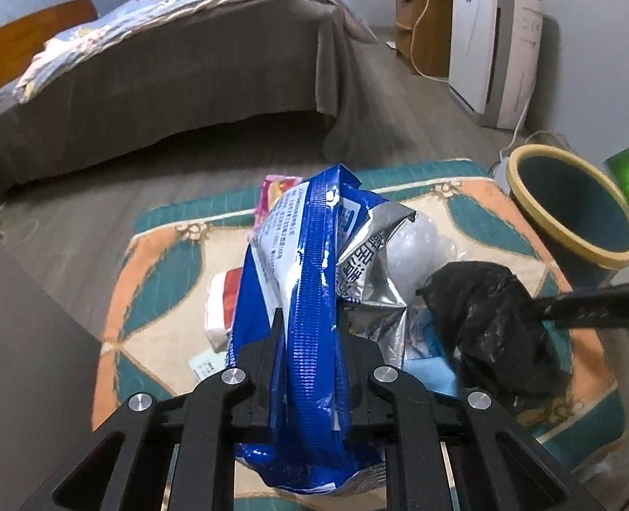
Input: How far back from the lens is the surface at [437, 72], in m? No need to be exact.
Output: 1.36 m.
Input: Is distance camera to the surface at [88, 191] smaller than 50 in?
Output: Yes.
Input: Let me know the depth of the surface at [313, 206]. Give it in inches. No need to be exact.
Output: 5 in.
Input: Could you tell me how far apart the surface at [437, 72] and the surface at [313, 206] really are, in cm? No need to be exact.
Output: 170 cm.
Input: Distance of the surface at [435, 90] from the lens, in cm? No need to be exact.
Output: 123 cm.
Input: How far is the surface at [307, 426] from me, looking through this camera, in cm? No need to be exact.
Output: 8 cm.
